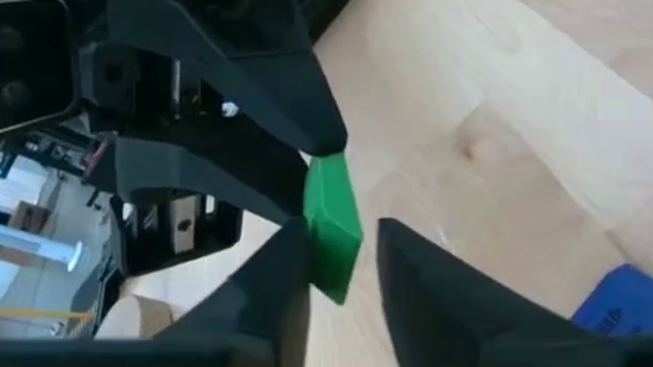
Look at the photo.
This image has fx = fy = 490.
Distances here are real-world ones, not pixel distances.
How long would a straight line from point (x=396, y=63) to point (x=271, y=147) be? Just about 21.0 centimeters.
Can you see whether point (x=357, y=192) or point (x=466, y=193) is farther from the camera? Point (x=357, y=192) is further away.
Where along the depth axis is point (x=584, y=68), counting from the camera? Maybe 22.4 centimeters.
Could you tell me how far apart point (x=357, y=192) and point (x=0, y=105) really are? Close to 21.6 centimeters.
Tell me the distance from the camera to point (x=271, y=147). About 15.6 centimeters.
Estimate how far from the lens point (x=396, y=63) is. 34.1 centimeters or so.
